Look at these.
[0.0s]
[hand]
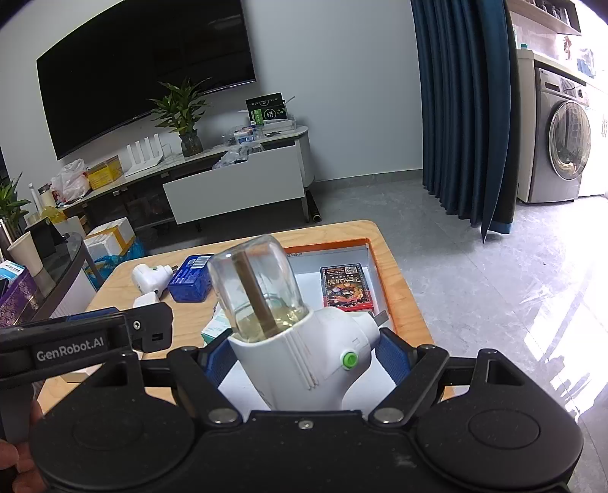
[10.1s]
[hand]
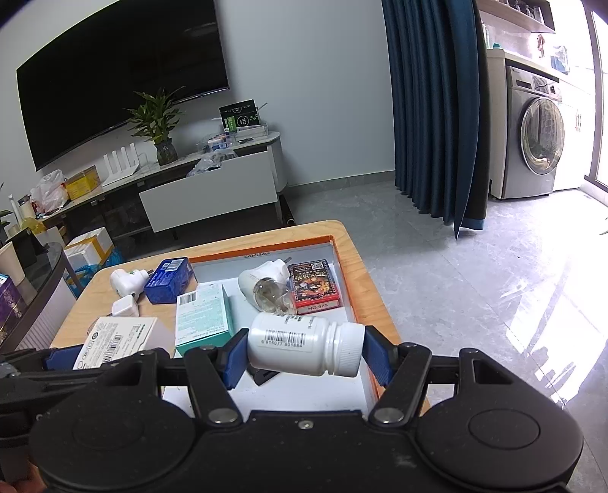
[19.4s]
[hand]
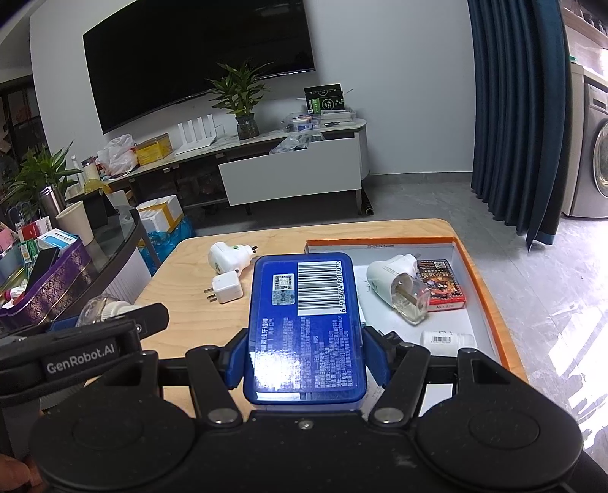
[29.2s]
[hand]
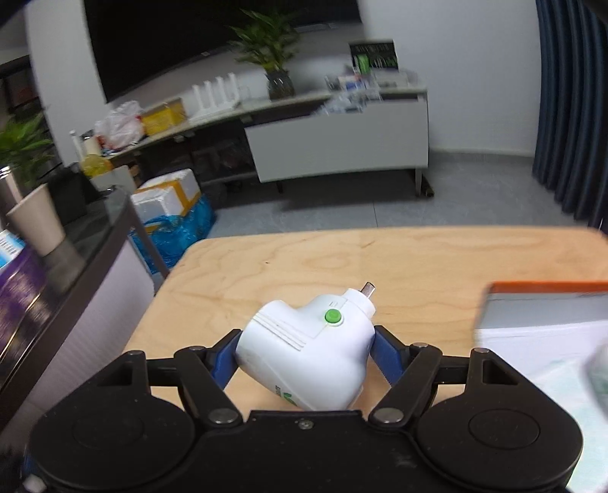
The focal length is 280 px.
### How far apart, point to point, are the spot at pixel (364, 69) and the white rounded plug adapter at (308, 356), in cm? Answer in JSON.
{"answer_cm": 124.1}

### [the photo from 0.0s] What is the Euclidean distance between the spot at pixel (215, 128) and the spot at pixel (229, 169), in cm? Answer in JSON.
{"answer_cm": 51.8}

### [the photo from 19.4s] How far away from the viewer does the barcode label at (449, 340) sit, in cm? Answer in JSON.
{"answer_cm": 25.8}

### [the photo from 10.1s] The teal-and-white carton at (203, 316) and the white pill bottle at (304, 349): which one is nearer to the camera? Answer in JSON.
{"answer": "white pill bottle"}

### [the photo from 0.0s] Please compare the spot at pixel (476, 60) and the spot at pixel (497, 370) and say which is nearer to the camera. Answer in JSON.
{"answer": "spot at pixel (497, 370)"}

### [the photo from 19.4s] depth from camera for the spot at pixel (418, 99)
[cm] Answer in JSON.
{"answer_cm": 126.5}

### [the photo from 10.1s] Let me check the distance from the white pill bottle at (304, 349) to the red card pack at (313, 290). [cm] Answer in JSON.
{"answer_cm": 23.9}

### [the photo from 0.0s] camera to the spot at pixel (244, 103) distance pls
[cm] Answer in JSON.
{"answer_cm": 131.8}

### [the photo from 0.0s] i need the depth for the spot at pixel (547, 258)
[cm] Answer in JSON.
{"answer_cm": 87.5}

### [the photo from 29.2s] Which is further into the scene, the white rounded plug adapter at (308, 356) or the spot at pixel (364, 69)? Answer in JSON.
{"answer": "spot at pixel (364, 69)"}

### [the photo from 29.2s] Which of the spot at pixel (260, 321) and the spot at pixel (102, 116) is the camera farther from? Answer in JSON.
{"answer": "spot at pixel (102, 116)"}

